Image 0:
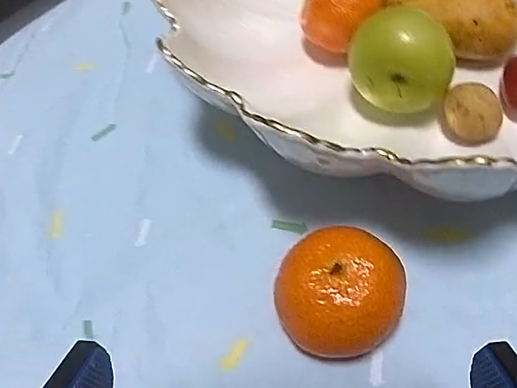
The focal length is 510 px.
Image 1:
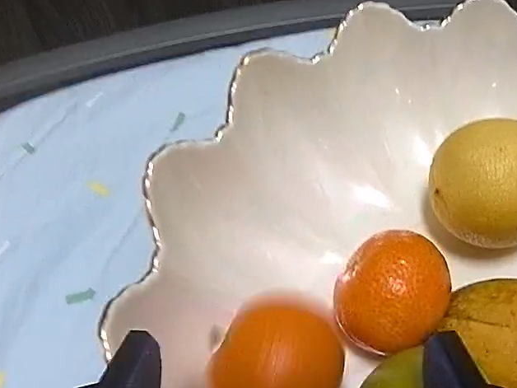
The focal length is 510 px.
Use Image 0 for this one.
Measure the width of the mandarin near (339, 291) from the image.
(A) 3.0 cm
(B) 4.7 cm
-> (B)
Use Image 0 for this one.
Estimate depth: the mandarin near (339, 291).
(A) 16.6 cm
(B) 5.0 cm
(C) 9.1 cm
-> (A)
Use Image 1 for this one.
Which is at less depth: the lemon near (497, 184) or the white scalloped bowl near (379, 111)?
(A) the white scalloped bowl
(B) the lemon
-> (B)
